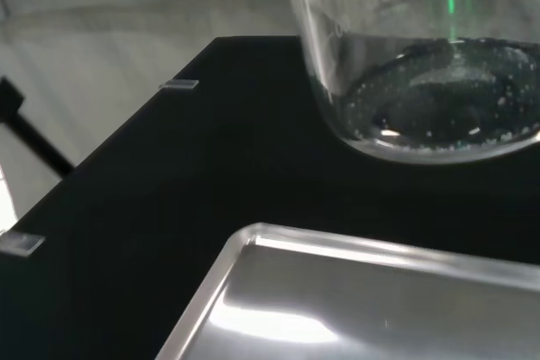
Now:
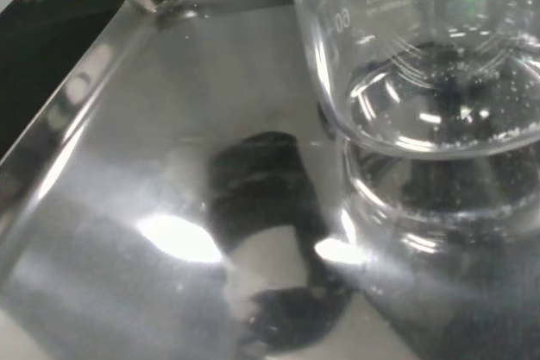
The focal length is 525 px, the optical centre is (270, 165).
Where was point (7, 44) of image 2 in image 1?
[109, 176]
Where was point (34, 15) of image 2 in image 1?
[132, 155]
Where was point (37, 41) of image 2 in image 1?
[133, 181]
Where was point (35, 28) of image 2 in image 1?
[133, 167]
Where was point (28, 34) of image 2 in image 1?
[127, 172]
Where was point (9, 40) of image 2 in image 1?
[111, 173]
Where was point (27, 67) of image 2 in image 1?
[124, 203]
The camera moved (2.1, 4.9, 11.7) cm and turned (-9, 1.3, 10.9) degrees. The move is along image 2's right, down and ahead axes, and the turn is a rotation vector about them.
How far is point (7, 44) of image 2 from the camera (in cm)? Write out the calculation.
Same point in image 1: (109, 176)
Lens distortion: small
With the camera's turn undone = (109, 176) rotated by (9, -1.3, -10.9) degrees = (92, 125)
Shift in x = 92 - 7 = 85 px
Pixels from centre = 92 - 270 = -178 px
Depth = (focal length * move right - pixels from centre * move ahead) / shift = (525 * 2.1 - (-178) * 11.7) / 85 = (1102.5 - (-2082.6)) / 85 = 3185.1 / 85 = 37.5 cm
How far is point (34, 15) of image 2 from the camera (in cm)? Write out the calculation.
Same point in image 1: (132, 155)
Lens distortion: small
With the camera's turn undone = (132, 155) rotated by (9, -1.3, -10.9) degrees = (110, 100)
Shift in y = 100 - 15 = 85 px
Pixels from centre = 100 - 165 = -65 px
Depth = (focal length * move down - pixels from centre * move ahead) / shift = (525 * 4.9 - (-65) * 11.7) / 85 = (2572.5 - (-760.5)) / 85 = 3333 / 85 = 39.2 cm
